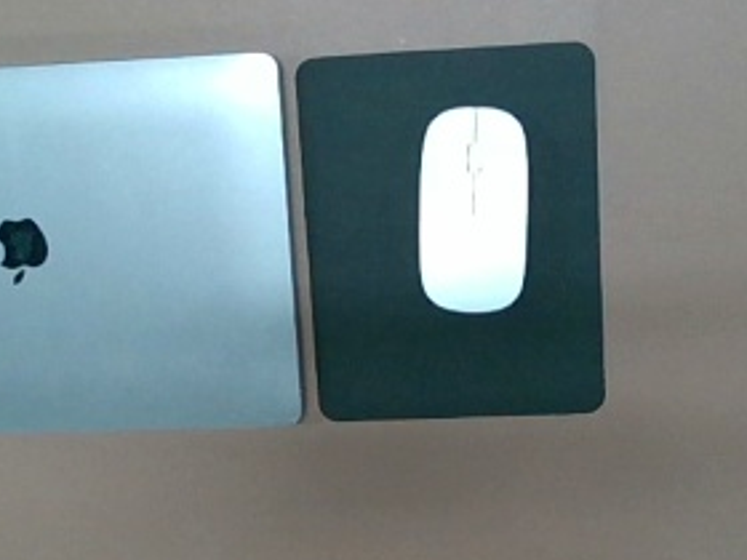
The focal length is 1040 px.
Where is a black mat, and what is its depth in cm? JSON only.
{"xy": [361, 292], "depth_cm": 58.3}
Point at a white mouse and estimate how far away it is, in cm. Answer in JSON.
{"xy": [470, 206], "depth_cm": 57.0}
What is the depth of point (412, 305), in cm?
58.2
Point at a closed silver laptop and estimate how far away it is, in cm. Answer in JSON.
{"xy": [25, 246], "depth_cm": 58.4}
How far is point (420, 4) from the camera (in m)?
0.556
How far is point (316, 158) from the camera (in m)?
0.573
